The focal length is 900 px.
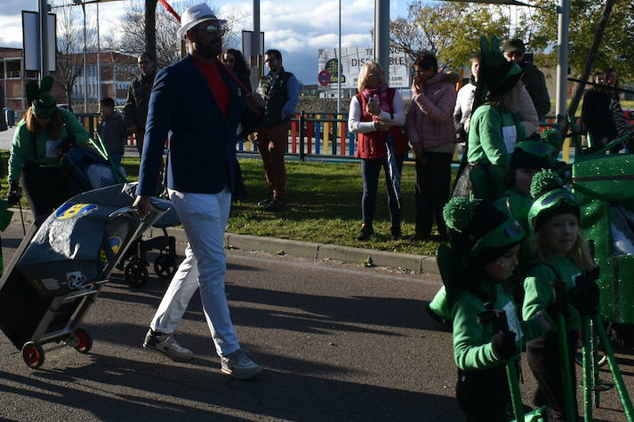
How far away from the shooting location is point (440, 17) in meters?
41.6

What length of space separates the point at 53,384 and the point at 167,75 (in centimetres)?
193

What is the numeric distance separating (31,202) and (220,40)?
281cm

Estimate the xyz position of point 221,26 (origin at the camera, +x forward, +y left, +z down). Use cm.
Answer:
(528, 56, -108)

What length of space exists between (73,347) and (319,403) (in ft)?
6.09

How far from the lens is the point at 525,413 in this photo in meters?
4.04

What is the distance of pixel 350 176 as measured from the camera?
46.5ft

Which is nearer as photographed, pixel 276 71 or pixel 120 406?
pixel 120 406

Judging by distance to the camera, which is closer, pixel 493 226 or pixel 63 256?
pixel 493 226

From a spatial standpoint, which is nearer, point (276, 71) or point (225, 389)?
point (225, 389)

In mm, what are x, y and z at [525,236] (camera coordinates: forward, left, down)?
(3454, -785, 97)

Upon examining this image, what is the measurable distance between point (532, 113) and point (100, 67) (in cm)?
6917

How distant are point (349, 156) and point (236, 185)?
43.0ft

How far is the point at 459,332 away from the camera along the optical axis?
3.09m

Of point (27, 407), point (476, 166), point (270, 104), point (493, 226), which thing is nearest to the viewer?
point (493, 226)

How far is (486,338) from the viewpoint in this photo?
122 inches

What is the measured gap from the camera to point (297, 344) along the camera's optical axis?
20.0ft

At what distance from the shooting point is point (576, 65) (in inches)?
1393

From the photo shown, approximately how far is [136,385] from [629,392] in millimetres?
2797

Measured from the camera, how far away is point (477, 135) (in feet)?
19.6

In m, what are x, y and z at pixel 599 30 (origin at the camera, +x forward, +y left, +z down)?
(13.93, -4.29, -2.74)

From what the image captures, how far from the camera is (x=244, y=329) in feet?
21.2

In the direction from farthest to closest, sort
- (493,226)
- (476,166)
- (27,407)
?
(476,166) > (27,407) > (493,226)
